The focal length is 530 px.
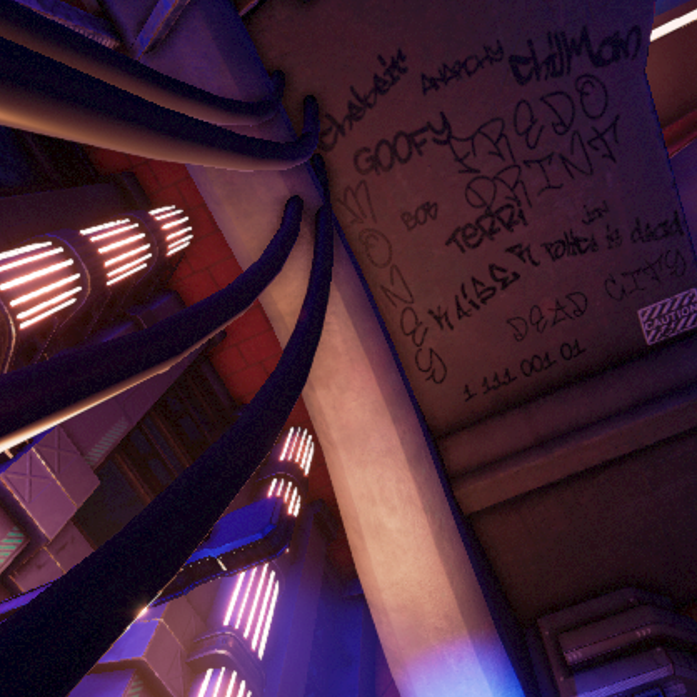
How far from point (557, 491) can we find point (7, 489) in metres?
6.98

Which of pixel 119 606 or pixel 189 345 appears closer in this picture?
pixel 119 606

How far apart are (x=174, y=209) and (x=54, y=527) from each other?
18.6ft

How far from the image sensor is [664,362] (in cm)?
755

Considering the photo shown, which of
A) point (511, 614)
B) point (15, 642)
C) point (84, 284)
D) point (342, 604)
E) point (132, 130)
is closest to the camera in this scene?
point (15, 642)

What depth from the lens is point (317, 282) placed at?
4150mm

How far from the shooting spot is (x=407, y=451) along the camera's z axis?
19.1 feet

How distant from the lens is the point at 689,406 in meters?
7.17

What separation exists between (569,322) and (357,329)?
11.7 feet

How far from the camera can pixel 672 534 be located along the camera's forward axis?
27.2ft

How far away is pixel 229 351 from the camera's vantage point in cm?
1039

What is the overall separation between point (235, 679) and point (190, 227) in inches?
266

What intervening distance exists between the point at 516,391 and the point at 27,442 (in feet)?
20.2

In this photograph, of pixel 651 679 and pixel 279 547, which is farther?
pixel 651 679

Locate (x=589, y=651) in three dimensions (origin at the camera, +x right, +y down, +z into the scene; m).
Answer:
(3.46, 4.30, 7.60)

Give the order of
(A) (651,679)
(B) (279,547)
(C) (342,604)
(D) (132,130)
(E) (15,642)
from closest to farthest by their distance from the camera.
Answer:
(E) (15,642), (D) (132,130), (B) (279,547), (A) (651,679), (C) (342,604)

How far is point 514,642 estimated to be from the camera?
774 cm

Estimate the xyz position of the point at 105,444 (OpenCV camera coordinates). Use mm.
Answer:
(-2706, 1058, 6487)

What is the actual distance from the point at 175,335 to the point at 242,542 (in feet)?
2.88

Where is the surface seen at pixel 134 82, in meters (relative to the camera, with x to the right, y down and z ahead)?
(-0.92, -1.16, 2.35)

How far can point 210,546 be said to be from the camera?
2347 mm

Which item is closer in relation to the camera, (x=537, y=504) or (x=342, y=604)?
(x=537, y=504)

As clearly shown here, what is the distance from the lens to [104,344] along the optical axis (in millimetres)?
1870
